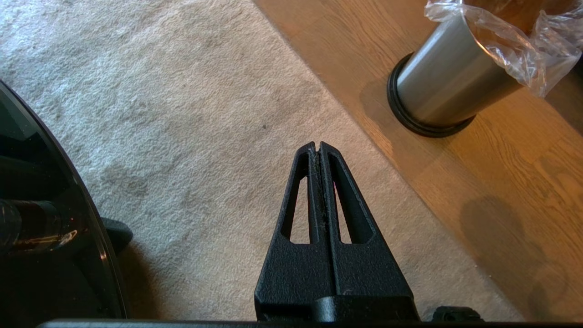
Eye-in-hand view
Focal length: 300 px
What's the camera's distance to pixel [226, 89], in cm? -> The camera is separated from pixel [226, 89] by 75 cm.
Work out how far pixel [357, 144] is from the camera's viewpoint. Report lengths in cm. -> The camera sees pixel [357, 144] at a depth of 72 cm.
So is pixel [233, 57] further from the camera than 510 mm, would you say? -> yes
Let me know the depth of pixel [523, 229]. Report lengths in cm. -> Seen from the camera, pixel [523, 229] lies at a depth of 69 cm.
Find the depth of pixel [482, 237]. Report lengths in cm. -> Pixel [482, 237] is at a depth of 69 cm.
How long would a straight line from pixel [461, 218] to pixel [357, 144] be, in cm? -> The estimated distance from pixel [357, 144] to pixel [461, 218] is 30 cm.
